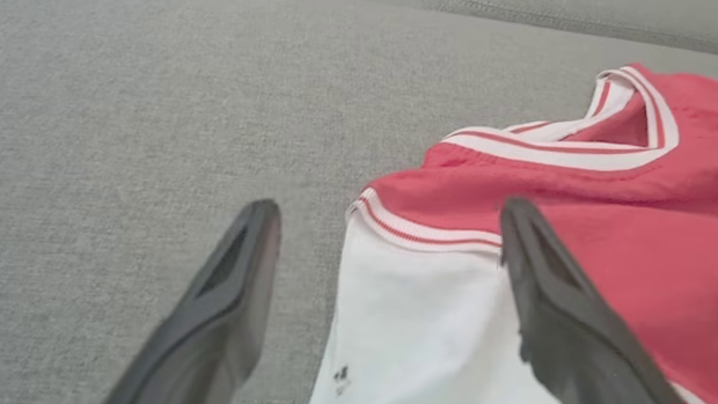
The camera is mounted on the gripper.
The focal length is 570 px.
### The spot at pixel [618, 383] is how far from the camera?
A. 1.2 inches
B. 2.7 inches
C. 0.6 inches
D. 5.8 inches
B

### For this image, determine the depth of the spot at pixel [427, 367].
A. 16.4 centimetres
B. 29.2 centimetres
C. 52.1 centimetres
A

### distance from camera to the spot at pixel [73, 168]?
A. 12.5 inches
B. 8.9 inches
B

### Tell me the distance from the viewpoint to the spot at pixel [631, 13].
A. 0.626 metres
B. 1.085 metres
A

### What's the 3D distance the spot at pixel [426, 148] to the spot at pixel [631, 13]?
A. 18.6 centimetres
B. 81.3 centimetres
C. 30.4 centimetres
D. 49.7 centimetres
D

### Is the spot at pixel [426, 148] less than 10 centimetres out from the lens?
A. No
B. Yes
A

